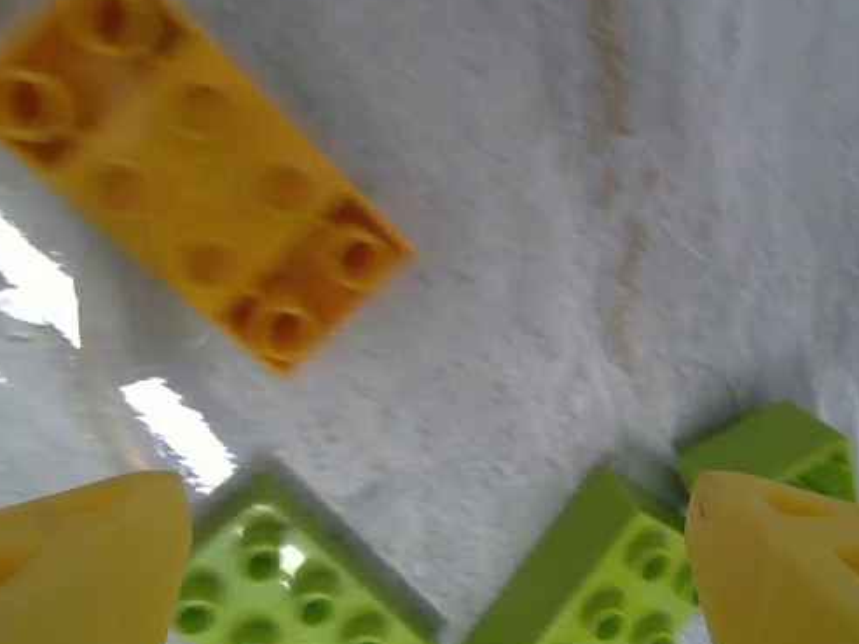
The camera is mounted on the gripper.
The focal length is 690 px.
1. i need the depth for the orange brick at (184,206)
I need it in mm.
102 mm.
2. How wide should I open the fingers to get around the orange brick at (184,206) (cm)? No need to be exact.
3 cm.
